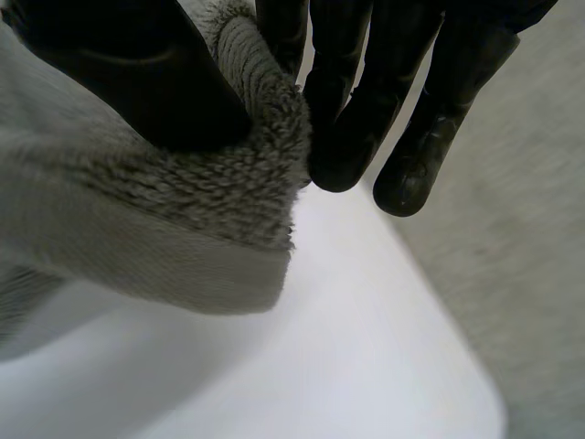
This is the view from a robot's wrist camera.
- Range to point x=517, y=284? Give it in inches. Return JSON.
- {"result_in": 21.5}
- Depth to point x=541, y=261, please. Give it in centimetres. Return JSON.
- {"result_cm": 52.4}
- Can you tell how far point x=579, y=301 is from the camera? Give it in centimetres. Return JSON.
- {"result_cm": 50.6}
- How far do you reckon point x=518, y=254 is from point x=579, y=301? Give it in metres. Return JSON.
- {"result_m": 0.096}
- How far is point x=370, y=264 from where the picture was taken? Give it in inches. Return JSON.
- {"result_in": 21.7}
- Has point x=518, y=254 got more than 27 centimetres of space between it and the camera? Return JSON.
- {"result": true}
